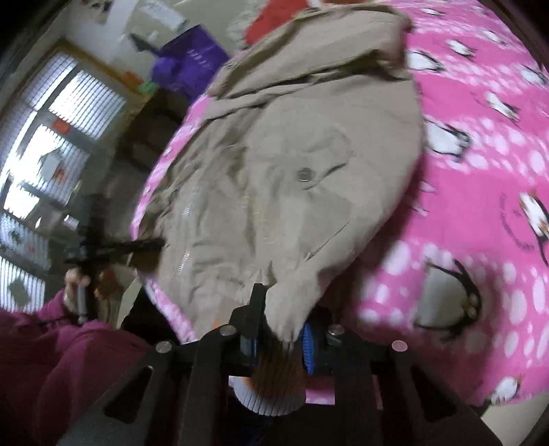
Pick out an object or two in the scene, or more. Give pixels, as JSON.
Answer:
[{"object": "purple bag", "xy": [192, 61]}]

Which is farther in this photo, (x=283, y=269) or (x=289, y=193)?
(x=289, y=193)

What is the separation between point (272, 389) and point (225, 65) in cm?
62.5

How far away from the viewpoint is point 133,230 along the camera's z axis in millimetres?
496

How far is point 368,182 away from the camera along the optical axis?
0.490ft

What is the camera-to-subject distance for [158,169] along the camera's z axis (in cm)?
54.5

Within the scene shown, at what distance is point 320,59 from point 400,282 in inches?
10.70

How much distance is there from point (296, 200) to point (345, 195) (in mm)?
44

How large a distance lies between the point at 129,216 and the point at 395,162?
9.462ft

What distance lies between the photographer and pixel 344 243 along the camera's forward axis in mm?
112

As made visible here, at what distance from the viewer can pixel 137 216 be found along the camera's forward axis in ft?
1.669

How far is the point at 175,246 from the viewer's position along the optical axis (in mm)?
252

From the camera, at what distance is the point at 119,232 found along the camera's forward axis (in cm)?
212.8

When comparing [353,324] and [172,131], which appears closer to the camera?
[353,324]

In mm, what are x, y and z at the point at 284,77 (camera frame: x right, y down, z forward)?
(9, -235, 250)

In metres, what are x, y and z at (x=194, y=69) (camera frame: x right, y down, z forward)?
(-0.345, -0.677, 0.617)

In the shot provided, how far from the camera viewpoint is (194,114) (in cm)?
54.7

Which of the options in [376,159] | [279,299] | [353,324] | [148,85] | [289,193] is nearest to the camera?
[279,299]
